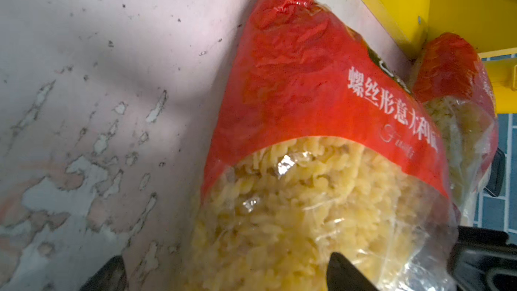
Q1. Is the bag seen at 326,169 positioned less than 8 cm from the arm's fingertips?
A1. yes

